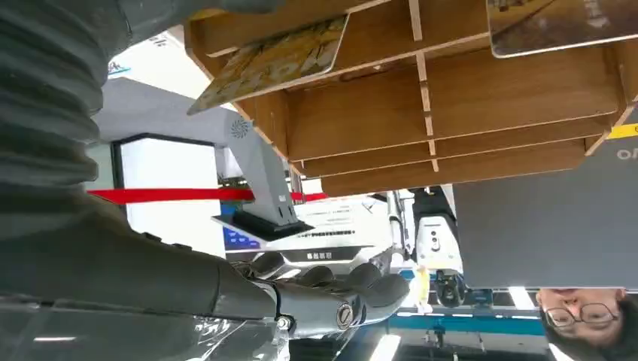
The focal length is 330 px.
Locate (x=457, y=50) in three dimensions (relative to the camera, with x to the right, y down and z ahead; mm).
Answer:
(90, -86, 211)

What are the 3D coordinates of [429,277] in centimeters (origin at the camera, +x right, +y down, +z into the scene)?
(70.8, 60.8, 209.0)

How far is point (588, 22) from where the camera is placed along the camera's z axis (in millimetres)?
96

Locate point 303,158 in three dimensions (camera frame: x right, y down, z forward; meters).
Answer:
(-0.011, -0.018, 0.236)

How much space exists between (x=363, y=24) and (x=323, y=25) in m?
0.04

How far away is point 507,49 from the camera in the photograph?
10.1 centimetres

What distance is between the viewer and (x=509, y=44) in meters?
0.10

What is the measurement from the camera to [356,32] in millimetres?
159

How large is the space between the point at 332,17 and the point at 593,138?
0.19 m

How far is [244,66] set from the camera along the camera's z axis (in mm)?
128

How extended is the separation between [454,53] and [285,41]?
5.21 inches

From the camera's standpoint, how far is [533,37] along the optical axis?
0.326 feet

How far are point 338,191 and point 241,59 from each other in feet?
0.53

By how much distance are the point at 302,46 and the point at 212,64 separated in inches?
2.36

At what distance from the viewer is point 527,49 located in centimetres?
9.8

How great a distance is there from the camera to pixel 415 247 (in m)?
2.09

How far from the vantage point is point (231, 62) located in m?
0.14
